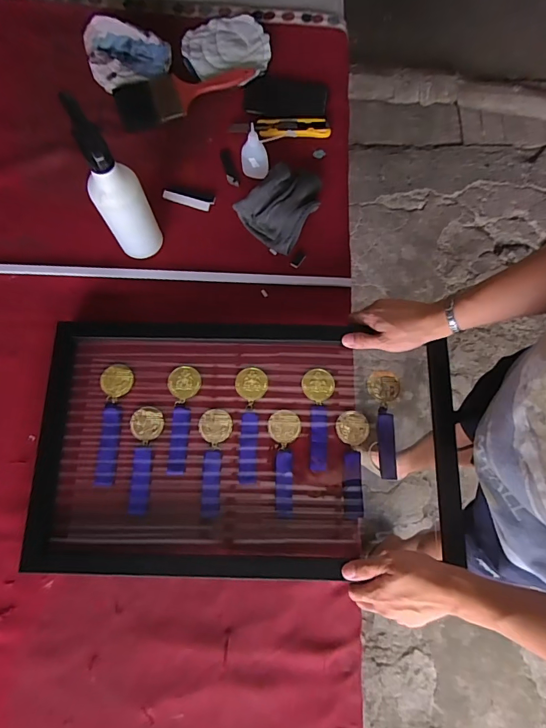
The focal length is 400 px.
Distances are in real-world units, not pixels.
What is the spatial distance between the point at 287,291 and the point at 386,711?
1.213 metres

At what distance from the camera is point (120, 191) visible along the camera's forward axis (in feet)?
1.745

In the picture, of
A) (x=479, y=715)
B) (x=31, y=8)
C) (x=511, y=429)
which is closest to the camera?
(x=511, y=429)

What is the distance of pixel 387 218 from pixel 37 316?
1.293 m

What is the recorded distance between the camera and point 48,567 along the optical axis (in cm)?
51.7

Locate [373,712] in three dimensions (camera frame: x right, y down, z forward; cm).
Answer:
(27.9, 96.7, 111.3)

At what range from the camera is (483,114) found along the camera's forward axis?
5.464 ft

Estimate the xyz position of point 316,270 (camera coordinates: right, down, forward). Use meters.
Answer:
(0.072, -0.154, 0.660)

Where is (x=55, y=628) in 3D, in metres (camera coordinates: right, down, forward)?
(-0.288, 0.351, 0.536)

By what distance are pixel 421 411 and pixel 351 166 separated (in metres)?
0.975

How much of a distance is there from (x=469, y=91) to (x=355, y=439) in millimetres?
1739

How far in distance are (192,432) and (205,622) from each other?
29.1 cm

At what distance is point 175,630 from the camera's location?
532mm

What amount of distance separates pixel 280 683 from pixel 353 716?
9.9cm

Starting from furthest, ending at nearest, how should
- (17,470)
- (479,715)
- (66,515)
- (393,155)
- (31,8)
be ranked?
(393,155) → (479,715) → (31,8) → (66,515) → (17,470)

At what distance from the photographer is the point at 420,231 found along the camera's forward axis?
1.507 meters

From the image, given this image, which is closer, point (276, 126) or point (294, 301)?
point (294, 301)

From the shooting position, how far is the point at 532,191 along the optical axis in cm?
155.7

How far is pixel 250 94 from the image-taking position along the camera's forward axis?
2.465ft

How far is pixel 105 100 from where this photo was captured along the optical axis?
73.6 centimetres

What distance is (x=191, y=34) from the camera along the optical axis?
2.533ft

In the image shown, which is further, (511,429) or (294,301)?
(294,301)

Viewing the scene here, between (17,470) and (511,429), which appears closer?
(511,429)
